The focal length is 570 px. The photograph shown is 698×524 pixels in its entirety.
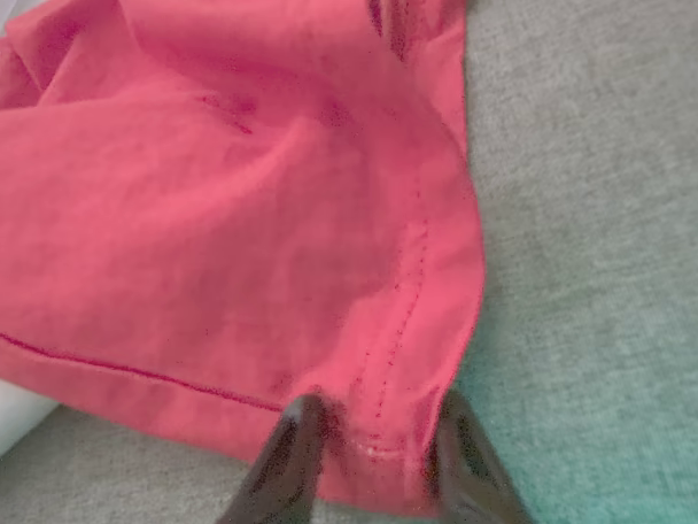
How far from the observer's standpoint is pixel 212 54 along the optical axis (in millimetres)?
137

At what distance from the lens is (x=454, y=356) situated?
0.10m

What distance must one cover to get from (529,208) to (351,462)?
0.202 ft

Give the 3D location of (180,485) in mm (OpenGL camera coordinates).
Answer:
(-36, -47, -114)

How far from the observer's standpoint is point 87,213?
0.402 ft

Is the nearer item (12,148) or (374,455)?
(374,455)

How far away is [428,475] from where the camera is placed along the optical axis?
0.281 ft

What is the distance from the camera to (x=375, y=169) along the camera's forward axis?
0.394ft

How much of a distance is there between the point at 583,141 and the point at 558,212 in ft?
0.06

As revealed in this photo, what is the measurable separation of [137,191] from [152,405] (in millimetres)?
45

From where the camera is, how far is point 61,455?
132mm

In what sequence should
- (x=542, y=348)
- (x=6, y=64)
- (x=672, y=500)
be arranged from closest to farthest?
(x=672, y=500)
(x=542, y=348)
(x=6, y=64)

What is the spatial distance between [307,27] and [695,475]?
105 mm

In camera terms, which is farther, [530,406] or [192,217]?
[192,217]

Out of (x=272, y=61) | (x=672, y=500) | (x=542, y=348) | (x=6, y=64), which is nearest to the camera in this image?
(x=672, y=500)

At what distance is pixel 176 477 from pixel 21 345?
0.134 ft

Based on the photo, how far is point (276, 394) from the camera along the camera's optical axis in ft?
0.35

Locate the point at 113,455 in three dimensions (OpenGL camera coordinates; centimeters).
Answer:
(-5.4, -4.4, -12.5)

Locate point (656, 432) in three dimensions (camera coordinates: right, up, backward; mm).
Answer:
(49, -27, -84)

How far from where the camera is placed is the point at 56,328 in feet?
0.37

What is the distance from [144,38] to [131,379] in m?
0.09

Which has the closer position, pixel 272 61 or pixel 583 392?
pixel 583 392

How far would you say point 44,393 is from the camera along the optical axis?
11.3cm
